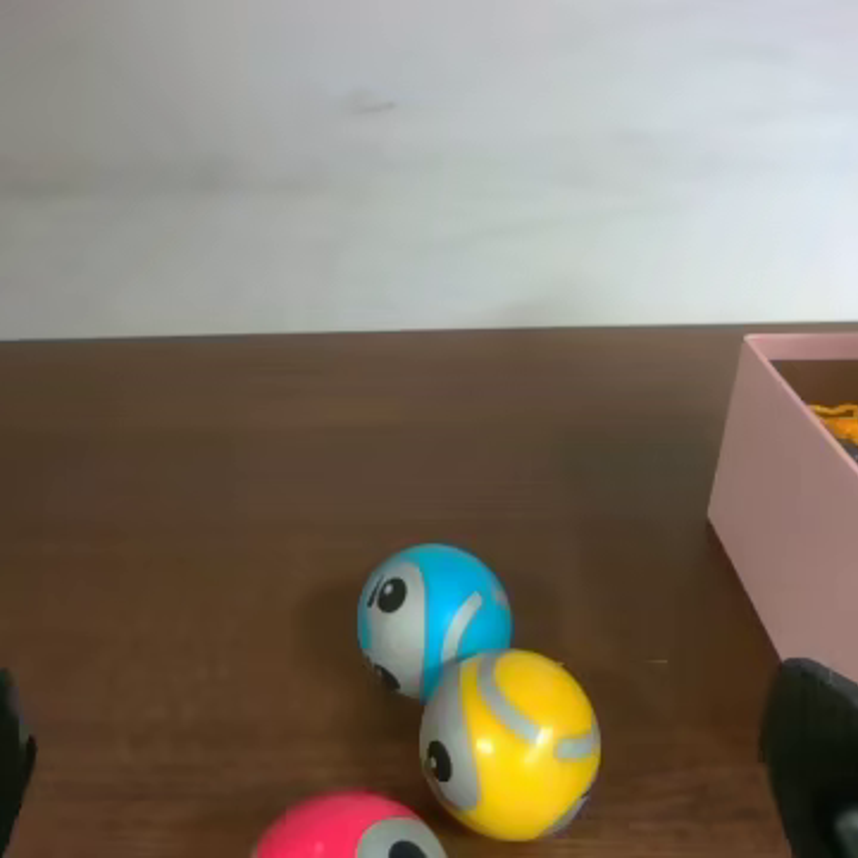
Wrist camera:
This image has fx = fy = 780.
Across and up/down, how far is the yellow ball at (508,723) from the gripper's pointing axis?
It's 32 mm right and 109 mm down.
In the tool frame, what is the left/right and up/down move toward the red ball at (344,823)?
Move the gripper 15 mm left and 111 mm down.
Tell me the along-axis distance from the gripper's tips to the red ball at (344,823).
About 67 mm, forward only.
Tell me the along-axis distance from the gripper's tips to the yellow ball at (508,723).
About 99 mm, forward only.
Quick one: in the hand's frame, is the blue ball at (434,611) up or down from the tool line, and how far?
Shift 107 mm down.
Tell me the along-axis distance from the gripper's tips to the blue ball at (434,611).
About 149 mm, forward only.
